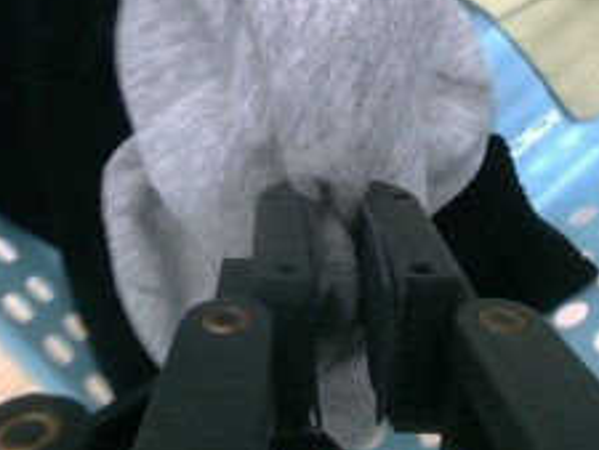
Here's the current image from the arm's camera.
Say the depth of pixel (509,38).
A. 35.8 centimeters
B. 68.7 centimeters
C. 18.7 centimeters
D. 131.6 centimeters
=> C
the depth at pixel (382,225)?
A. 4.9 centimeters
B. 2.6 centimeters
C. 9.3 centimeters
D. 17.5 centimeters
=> C
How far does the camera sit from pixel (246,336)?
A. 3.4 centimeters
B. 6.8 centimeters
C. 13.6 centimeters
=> B
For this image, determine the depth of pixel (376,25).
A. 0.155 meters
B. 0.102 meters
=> B
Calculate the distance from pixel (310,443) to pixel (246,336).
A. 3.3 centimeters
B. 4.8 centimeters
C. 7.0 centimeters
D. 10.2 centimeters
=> D
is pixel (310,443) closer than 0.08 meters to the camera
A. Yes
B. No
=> B
